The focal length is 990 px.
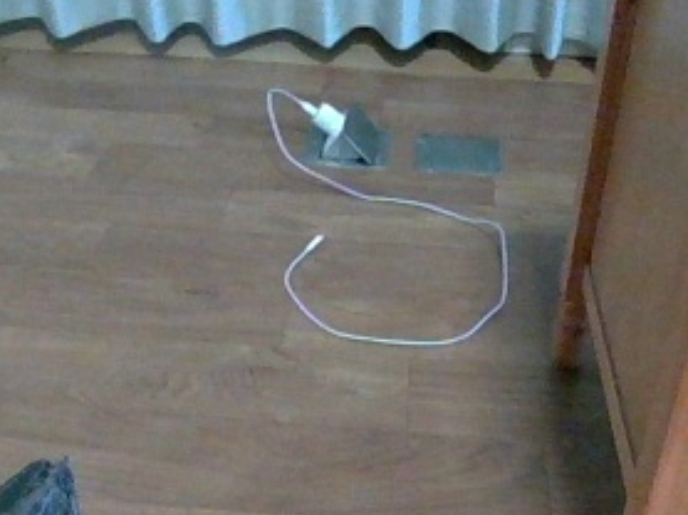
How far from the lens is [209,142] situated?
4.764ft

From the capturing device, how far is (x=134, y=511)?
0.83 metres

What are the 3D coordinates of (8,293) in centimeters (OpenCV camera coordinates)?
(-37.1, 4.1, 110.4)

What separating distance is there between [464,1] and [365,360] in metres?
0.90

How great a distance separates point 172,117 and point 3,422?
70.5 cm

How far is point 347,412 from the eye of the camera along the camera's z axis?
0.95 meters

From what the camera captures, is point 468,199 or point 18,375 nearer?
point 18,375

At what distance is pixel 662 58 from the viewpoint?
644 millimetres

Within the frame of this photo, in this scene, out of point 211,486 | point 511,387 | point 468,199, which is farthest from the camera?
point 468,199

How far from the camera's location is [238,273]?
1149 mm

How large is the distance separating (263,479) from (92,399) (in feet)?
0.66

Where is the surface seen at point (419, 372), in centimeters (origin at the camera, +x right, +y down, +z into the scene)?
(7.7, 11.7, 99.7)

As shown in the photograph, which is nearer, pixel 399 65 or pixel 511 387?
pixel 511 387

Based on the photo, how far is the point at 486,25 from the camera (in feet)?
5.60

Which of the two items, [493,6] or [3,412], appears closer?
[3,412]

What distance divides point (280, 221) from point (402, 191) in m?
0.18

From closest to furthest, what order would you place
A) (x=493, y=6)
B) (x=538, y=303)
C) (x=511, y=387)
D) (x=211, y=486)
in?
1. (x=211, y=486)
2. (x=511, y=387)
3. (x=538, y=303)
4. (x=493, y=6)

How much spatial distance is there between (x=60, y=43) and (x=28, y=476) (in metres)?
1.79

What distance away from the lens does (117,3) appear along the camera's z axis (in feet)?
5.69

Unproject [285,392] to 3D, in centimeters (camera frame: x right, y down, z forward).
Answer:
(-5.7, 13.3, 96.8)

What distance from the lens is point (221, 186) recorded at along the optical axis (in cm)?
133.1

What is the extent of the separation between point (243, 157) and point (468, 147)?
1.077 feet

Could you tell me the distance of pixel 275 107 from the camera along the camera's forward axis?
61.63 inches
